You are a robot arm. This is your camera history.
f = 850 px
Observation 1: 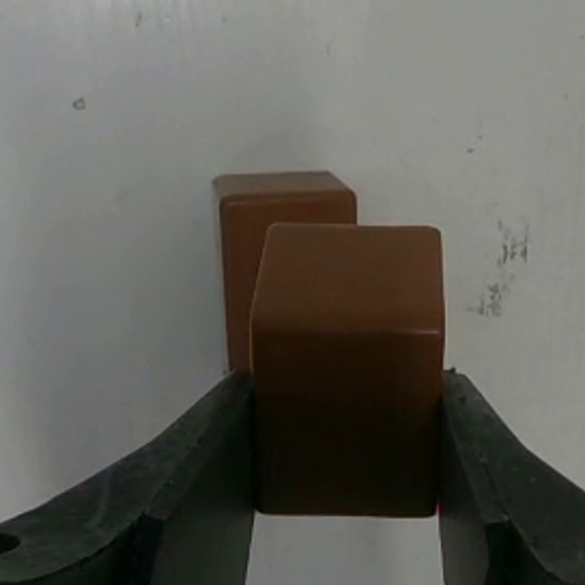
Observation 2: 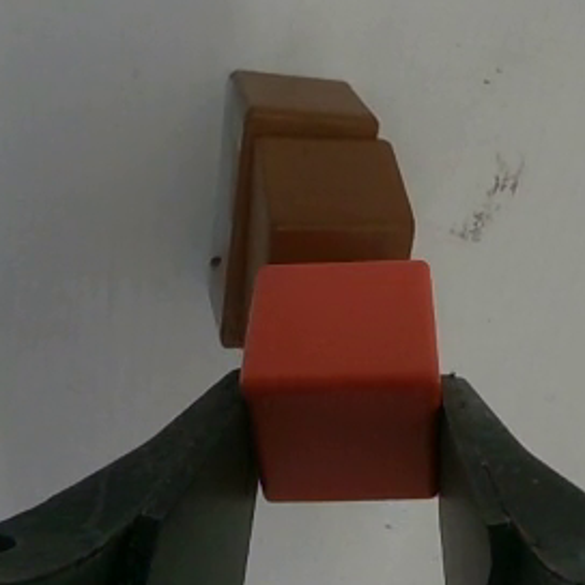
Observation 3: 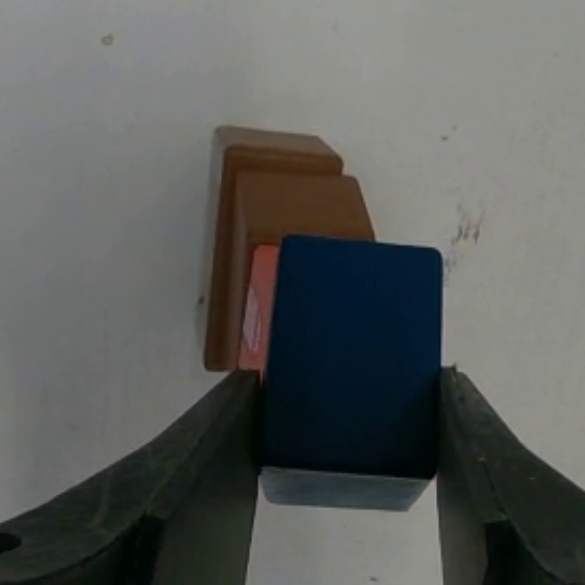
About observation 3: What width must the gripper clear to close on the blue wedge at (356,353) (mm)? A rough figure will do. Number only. 29
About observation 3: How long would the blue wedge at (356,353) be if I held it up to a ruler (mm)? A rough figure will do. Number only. 49
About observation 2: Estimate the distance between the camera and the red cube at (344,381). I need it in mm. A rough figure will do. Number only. 126
